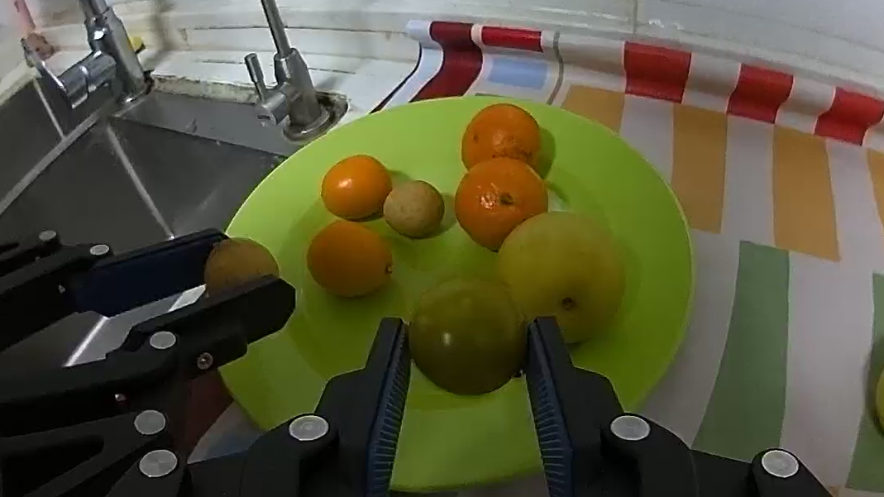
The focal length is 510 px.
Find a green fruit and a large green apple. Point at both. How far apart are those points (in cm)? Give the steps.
Green fruit: at (466, 328), depth ≈ 10.8 cm
Large green apple: at (558, 261), depth ≈ 17.3 cm
Gap in the image plane ≈ 3.2 cm
Depth gap = 17.3 − 10.8 = 6.5 cm
Distance = √(gap in the image plane² + depth gap²) = √(3.2² + 6.5²) = 7.2 cm
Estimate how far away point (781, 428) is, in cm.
15.5
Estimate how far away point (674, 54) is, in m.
0.287
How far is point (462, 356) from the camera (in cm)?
10.8
